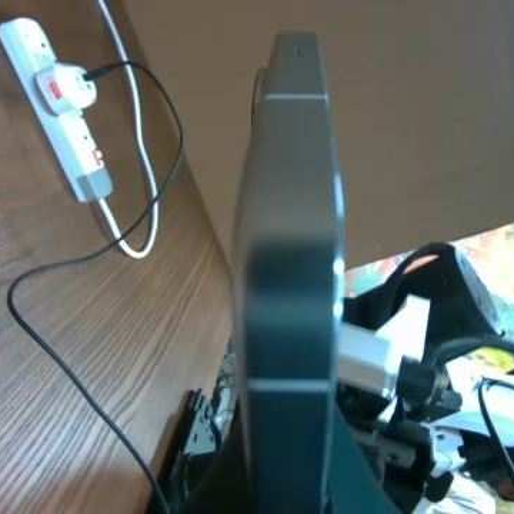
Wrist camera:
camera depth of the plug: 49 cm
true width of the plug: 5 cm
